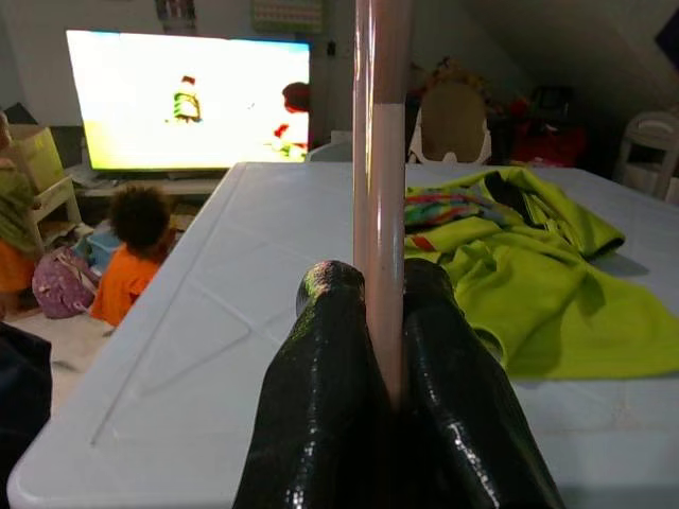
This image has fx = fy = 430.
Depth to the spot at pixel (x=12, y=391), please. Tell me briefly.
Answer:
The camera sees the spot at pixel (x=12, y=391) at a depth of 0.445 m.
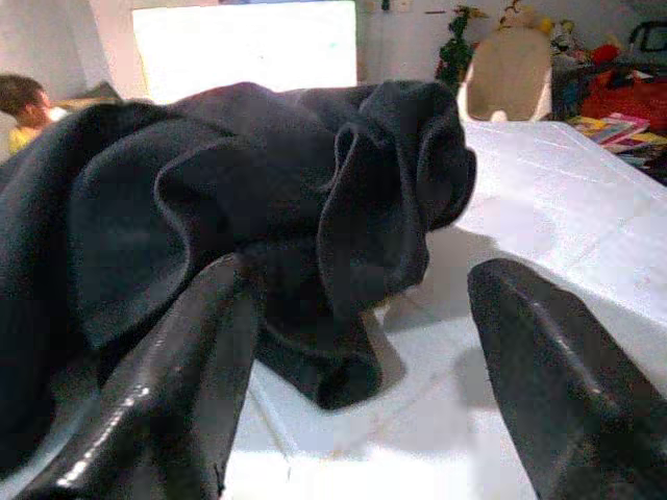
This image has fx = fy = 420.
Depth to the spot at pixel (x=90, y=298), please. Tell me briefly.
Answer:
The camera sees the spot at pixel (x=90, y=298) at a depth of 0.183 m.
